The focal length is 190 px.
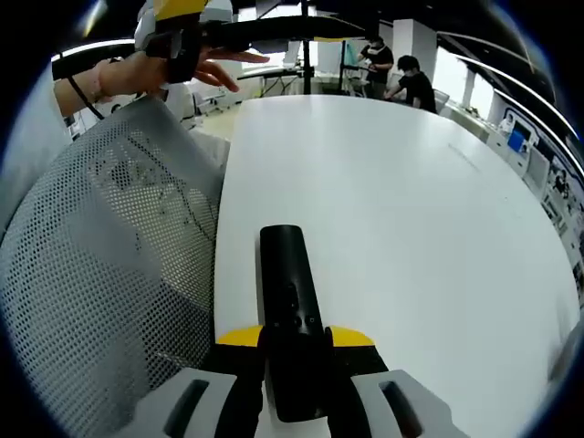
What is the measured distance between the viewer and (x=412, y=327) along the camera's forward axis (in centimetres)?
11.8

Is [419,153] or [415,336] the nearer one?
[415,336]

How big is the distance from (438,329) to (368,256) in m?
0.095

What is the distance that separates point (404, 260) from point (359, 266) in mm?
48

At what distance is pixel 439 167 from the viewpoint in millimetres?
272

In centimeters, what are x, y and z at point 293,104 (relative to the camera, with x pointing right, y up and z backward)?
(0.0, 40.3, -50.0)

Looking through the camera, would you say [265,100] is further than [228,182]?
Yes

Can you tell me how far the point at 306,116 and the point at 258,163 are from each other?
0.253 m

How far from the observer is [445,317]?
11.8 centimetres

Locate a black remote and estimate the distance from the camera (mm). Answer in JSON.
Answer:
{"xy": [286, 284], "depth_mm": 124}

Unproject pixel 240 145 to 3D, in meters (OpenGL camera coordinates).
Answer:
(-0.094, 0.157, -0.306)

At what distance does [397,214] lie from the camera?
7.60 inches

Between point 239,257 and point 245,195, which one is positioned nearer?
point 239,257

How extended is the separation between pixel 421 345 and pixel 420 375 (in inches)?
1.01

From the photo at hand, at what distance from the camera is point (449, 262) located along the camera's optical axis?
0.496ft

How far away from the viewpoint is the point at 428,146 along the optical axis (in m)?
0.334

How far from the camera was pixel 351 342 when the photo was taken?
0.081 meters

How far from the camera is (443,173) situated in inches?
10.18
